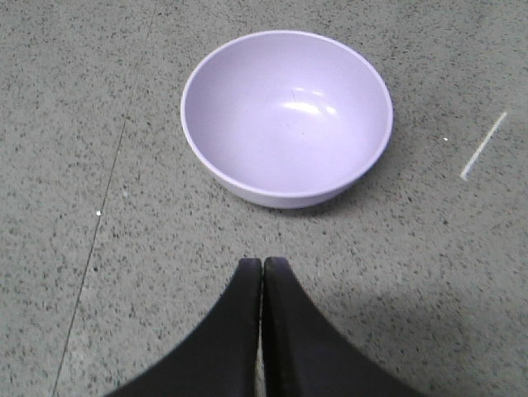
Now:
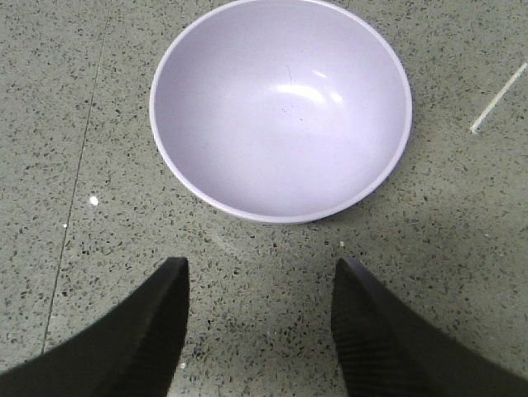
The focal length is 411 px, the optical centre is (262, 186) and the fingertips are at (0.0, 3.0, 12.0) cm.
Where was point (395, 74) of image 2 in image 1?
[380, 95]
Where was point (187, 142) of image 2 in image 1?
[208, 142]
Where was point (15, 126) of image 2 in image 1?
[61, 132]
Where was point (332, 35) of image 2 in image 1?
[330, 64]
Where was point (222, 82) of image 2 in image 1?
[237, 99]
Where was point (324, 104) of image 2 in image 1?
[321, 120]
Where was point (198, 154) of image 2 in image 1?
[216, 153]
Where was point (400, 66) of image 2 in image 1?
[386, 90]
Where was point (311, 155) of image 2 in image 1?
[310, 160]
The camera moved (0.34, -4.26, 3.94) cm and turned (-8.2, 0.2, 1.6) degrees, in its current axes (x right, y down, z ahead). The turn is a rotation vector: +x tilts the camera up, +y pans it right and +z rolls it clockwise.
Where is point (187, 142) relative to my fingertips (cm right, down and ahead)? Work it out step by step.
Match in image 1: (208, 142)
Lens distortion: small
Corrected for the turn = (208, 142) rotated by (8.2, -0.2, -1.6) degrees = (203, 83)
Disparity in y = 83 - 142 = -59 px
Pixels from centre = 83 - 186 = -103 px
Depth = (focal length * move down - pixels from centre * move ahead) / disparity = (411 * (-4.26) - (-103) * 3.94) / (-59) = (-1750.86 - (-405.82)) / (-59) = -1345.04 / (-59) = 22.8 cm
Right of the camera = (x - centre x) * depth / focal length = (187 - 262) * 22.8 / 411 = -4.2 cm
Down from the camera = (y - centre y) * depth / focal length = (142 - 186) * 22.8 / 411 = -2.4 cm
From the fingertips = (right, down, depth) - fingertips = (-4.2, -2.4, 22.8) - (0.0, 3.0, 12.0) = (-4.2, -5.4, 10.8) cm
Would closing now pinch that exact spot? no
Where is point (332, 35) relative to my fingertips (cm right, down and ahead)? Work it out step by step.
Match in image 1: (330, 64)
Lens distortion: small
Corrected for the turn = (330, 64) rotated by (8.2, -0.2, -1.6) degrees = (328, -5)
Disparity in y = -5 - 35 = -40 px
Pixels from centre = -5 - 186 = -191 px
Depth = (focal length * move down - pixels from centre * move ahead) / disparity = (411 * (-4.26) - (-191) * 3.94) / (-40) = (-1750.86 - (-752.54)) / (-40) = -998.32 / (-40) = 25.0 cm
Right of the camera = (x - centre x) * depth / focal length = (332 - 262) * 25.0 / 411 = 4.3 cm
Down from the camera = (y - centre y) * depth / focal length = (35 - 186) * 25.0 / 411 = -9.2 cm
From the fingertips = (right, down, depth) - fingertips = (4.3, -9.2, 25.0) - (0.0, 3.0, 12.0) = (4.3, -12.2, 13.0) cm
Would closing now pinch that exact spot? no
